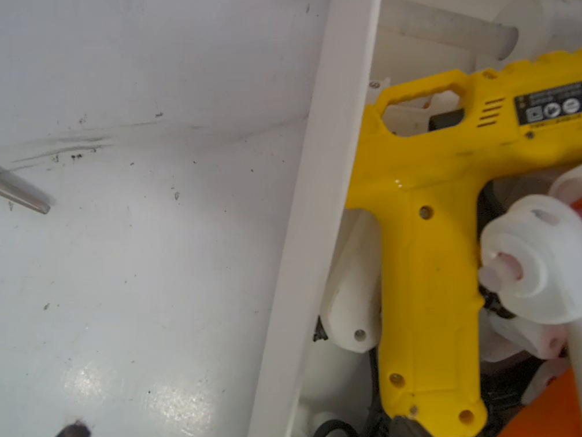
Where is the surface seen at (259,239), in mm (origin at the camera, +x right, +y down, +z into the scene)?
(-16, 9, 181)

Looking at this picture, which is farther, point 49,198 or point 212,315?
point 212,315

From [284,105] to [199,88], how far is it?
0.127ft

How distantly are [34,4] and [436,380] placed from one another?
20.1 cm

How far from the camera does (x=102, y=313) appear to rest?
0.541 ft

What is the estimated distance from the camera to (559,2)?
17.1 cm

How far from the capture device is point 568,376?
0.524 feet

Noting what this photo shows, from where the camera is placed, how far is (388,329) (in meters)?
0.141

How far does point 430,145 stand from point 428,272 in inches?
1.51

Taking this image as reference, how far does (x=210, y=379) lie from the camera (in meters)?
0.181

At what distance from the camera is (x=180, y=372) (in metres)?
0.177

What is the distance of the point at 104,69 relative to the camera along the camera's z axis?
0.509 ft

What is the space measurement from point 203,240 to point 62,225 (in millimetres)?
63

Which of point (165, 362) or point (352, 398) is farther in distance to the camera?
point (352, 398)

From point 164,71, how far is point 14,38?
6.3cm

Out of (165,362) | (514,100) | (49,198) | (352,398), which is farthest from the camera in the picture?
(352,398)

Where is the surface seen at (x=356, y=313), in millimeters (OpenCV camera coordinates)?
(25, 36, 164)

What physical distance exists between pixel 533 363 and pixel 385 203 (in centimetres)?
10.1

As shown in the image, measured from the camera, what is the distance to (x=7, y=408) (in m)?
0.158

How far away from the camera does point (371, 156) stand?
135mm

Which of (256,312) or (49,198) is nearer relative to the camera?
(49,198)

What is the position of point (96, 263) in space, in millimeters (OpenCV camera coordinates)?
(-87, 19, 162)

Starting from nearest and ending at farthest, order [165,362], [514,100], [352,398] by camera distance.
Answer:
[514,100]
[165,362]
[352,398]
